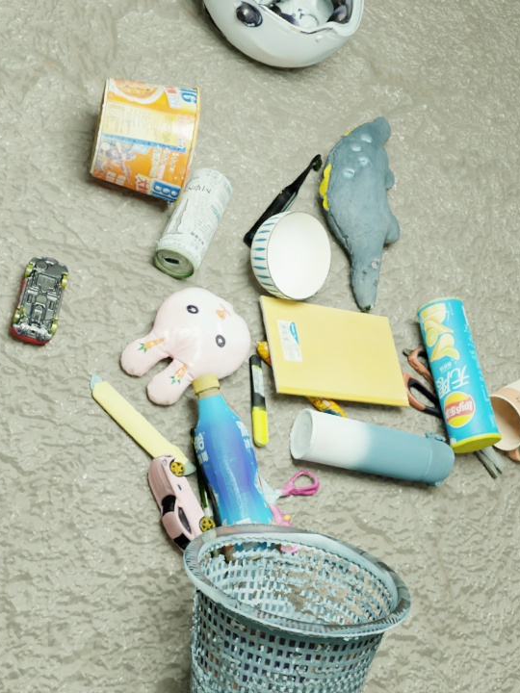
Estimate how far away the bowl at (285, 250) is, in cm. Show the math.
Edges: (290, 211), (290, 300)
Real span across the line of sight: about 11.8 cm
Span in pixels = 300 - 211 = 89 px
Focal length: about 880 px
Depth = focal length * real span / span in pixels = 880 * 11.8 / 89 = 116.7 cm
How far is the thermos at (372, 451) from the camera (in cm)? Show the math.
Edges: (289, 433), (454, 464)
Real span across the line of sight: about 21.6 cm
Span in pixels = sqrt((454 - 289)^2 + (464 - 433)^2) = 168 px
Depth = focal length * real span / span in pixels = 880 * 21.6 / 168 = 113.1 cm
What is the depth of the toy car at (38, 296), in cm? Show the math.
Edges: (51, 258), (29, 343)
Real span across the line of sight: about 10.1 cm
Span in pixels = sqrt((51 - 29)^2 + (343 - 258)^2) = 88 px
Depth = focal length * real span / span in pixels = 880 * 10.1 / 88 = 101.0 cm
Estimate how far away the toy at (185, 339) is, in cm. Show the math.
Edges: (149, 400), (242, 317)
Real span across the line of sight: about 15.1 cm
Span in pixels = sqrt((242 - 149)^2 + (400 - 317)^2) = 125 px
Depth = focal length * real span / span in pixels = 880 * 15.1 / 125 = 106.3 cm
